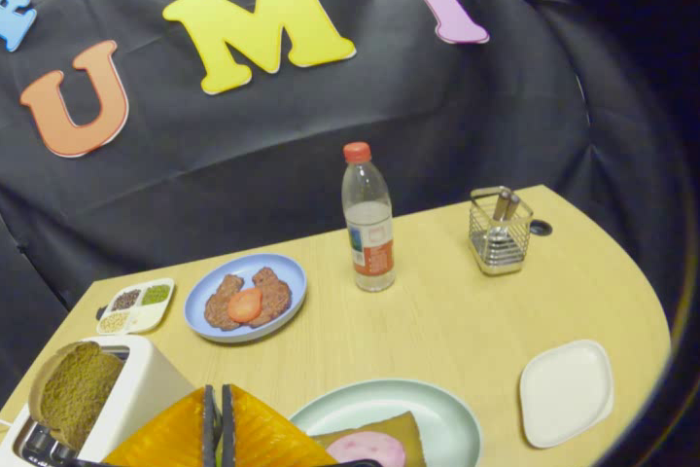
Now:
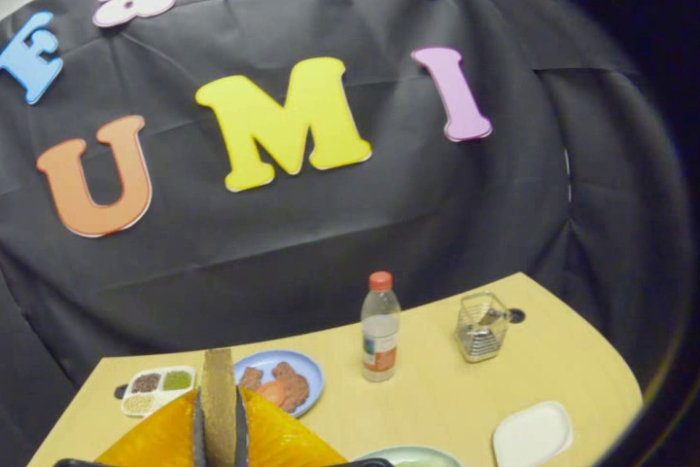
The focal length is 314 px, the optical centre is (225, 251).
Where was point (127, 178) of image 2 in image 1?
[104, 96]
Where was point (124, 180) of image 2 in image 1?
[102, 98]
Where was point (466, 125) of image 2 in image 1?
[459, 29]
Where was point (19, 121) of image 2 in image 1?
[2, 67]
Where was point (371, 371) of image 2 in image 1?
[364, 276]
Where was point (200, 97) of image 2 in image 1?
[168, 14]
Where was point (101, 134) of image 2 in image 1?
[77, 62]
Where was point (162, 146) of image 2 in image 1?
[136, 62]
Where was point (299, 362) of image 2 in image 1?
[282, 266]
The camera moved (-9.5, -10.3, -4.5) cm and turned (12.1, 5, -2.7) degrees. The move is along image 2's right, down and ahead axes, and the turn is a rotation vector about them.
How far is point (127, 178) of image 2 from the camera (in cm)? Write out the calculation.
Match in image 1: (104, 96)
Lens distortion: too large to triangulate
Estimated depth ~ 74.3 cm
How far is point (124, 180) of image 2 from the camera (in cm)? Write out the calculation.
Match in image 1: (102, 98)
Lens distortion: too large to triangulate
Estimated depth ~ 74.4 cm
